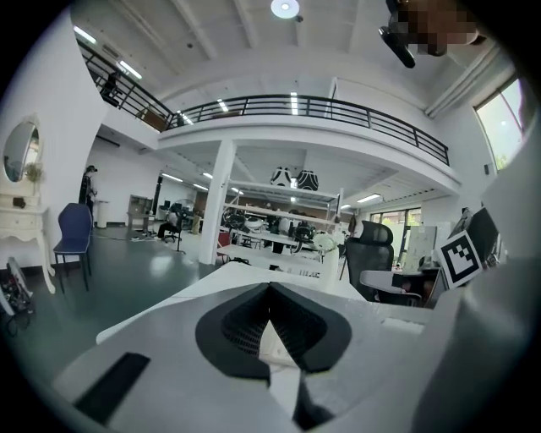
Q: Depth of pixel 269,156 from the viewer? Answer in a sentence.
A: It's about 304 centimeters away.
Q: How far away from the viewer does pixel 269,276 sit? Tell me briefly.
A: Depth: 62 centimeters.
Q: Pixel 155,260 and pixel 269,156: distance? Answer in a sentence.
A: It's about 334 centimeters.
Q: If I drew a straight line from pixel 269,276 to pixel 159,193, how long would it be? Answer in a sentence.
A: It's about 621 centimeters.
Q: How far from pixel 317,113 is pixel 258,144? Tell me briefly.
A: Straight line: 136 centimeters.
